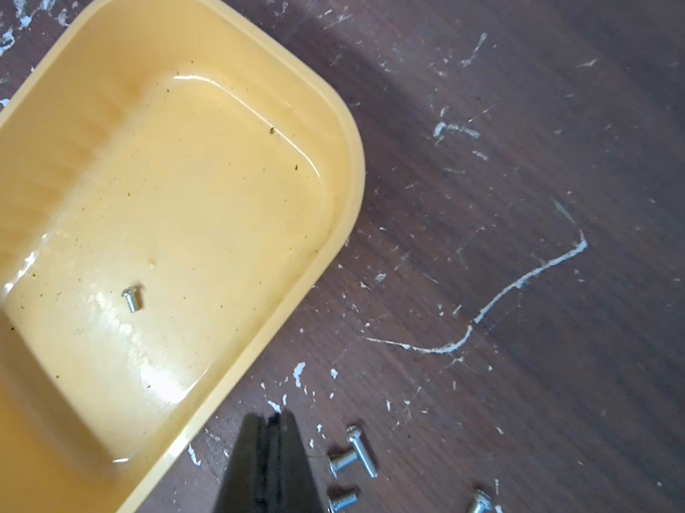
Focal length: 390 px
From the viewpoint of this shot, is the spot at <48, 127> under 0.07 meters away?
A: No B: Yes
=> A
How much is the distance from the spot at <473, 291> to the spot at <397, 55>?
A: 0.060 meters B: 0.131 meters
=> B
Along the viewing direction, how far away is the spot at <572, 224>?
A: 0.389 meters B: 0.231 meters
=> B
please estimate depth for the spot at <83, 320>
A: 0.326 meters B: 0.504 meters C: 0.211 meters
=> C
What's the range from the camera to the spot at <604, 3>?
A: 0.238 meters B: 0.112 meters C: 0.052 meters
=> A
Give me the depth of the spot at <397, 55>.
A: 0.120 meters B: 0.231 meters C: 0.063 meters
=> B
